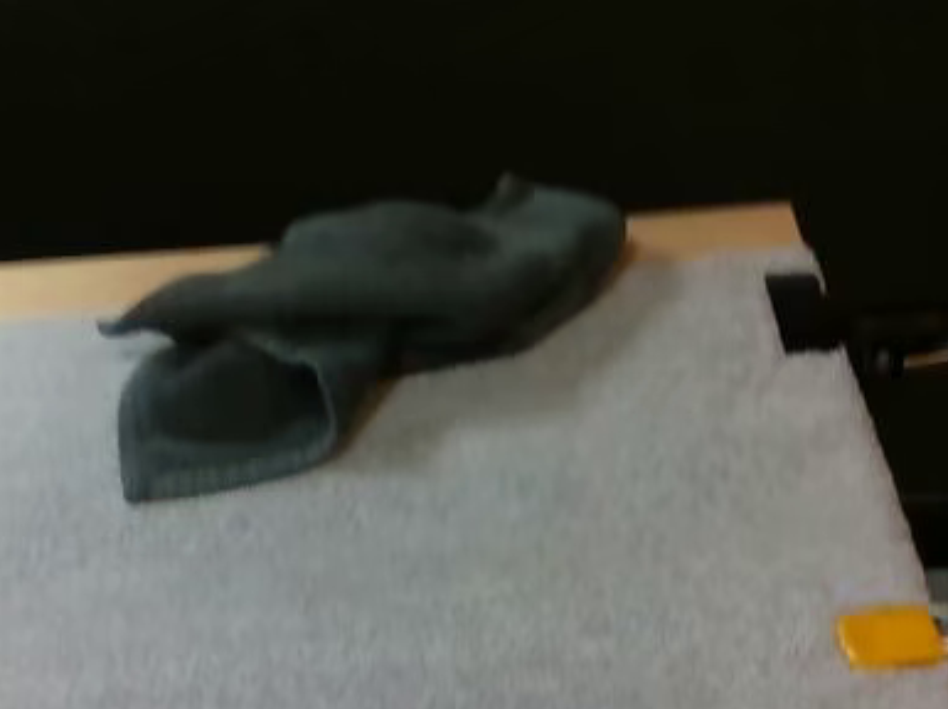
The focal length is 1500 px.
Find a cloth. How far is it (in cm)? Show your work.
Location: (375, 291)
Edges: (119, 431), (605, 202)
Span in the image = sqrt((605 - 119)^2 + (431 - 202)^2) = 537 px
Real span: about 26.7 cm
Depth = focal length * real span / span in the image = 1500 * 26.7 / 537 = 74.6 cm
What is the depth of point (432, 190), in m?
1.133
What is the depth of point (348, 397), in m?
0.669
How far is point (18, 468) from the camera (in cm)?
70.1
